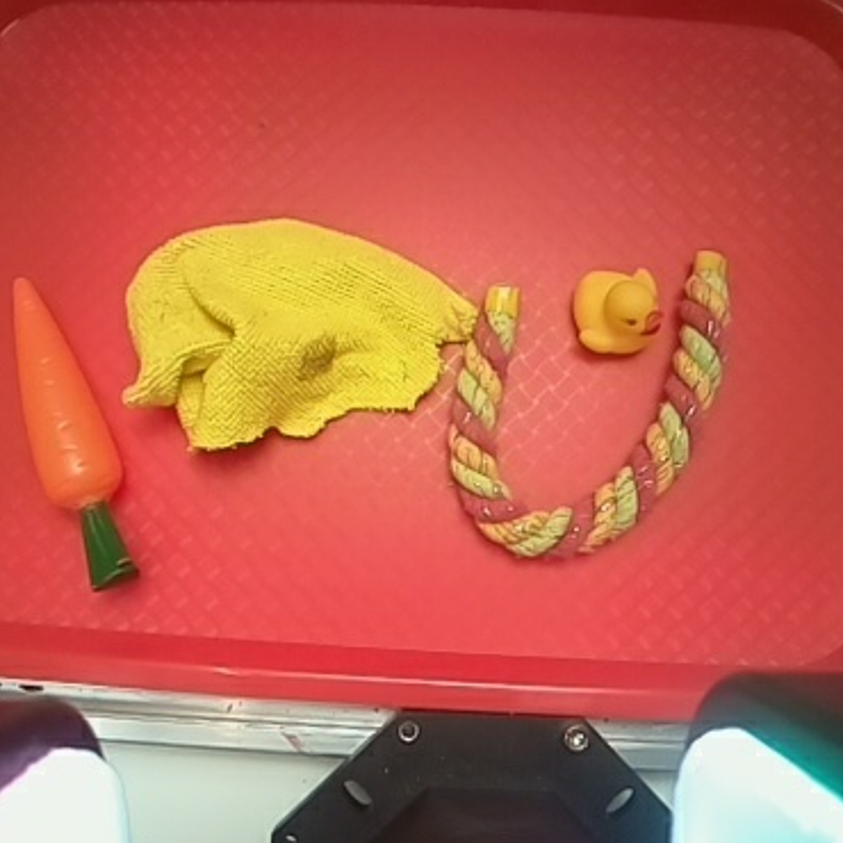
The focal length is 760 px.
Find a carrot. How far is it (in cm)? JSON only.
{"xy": [78, 465], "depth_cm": 26.6}
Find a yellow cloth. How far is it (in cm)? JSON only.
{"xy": [281, 322], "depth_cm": 26.2}
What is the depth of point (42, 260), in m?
0.29
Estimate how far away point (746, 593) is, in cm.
26.9
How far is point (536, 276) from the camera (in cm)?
28.4
